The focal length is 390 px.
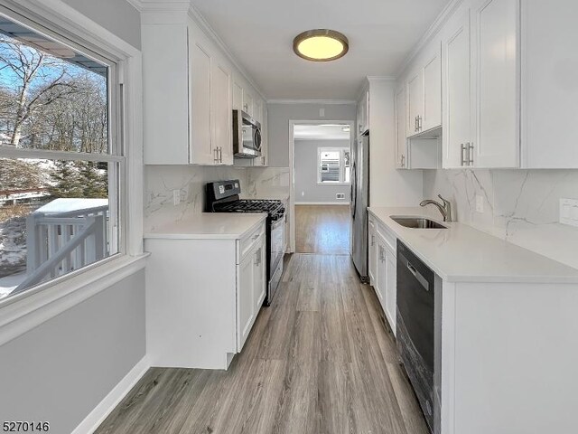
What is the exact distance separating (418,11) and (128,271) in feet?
7.93

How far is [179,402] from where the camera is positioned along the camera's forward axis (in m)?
2.14

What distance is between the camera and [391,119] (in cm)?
429

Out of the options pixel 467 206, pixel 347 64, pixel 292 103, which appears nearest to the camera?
pixel 467 206

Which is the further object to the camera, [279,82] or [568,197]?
[279,82]

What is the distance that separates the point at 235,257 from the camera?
2.44 metres

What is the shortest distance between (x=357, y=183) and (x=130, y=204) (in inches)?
120

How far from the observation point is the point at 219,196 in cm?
402

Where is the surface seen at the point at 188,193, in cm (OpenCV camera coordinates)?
(-86, -21, 338)

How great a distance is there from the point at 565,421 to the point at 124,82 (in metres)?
2.70

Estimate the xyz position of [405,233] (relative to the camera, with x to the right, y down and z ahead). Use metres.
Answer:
(0.75, 0.11, 2.54)

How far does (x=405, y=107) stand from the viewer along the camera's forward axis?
3740mm

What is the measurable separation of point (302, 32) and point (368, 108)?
1.62 meters

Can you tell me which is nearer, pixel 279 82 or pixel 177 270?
pixel 177 270

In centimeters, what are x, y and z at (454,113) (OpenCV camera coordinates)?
(102, -64, 242)

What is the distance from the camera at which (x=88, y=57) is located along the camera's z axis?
6.51 ft

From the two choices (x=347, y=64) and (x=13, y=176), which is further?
(x=347, y=64)

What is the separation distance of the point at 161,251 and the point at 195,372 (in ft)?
2.57

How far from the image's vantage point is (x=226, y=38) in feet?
10.1

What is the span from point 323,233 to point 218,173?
397 centimetres

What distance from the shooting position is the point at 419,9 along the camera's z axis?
2.53 m

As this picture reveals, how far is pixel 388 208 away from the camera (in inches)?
166

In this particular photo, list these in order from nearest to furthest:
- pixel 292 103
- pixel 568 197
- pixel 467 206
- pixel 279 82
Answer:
pixel 568 197 → pixel 467 206 → pixel 279 82 → pixel 292 103
